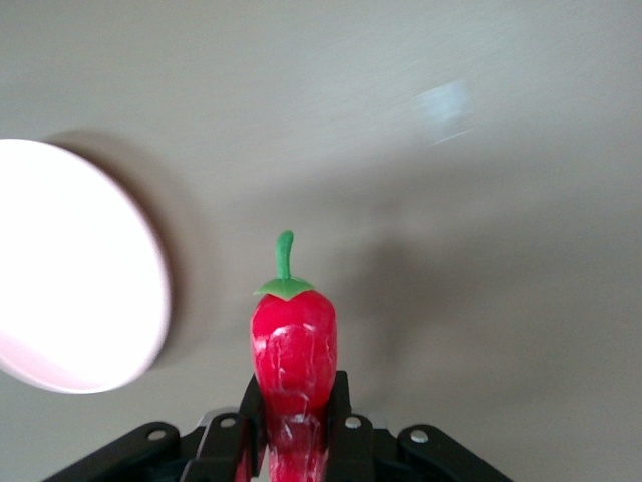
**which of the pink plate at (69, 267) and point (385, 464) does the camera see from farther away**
pink plate at (69, 267)

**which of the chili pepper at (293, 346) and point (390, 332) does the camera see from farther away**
point (390, 332)

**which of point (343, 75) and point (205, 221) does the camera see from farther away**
point (205, 221)

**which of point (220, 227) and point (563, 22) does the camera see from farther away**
point (220, 227)

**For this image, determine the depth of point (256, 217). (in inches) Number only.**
10.5

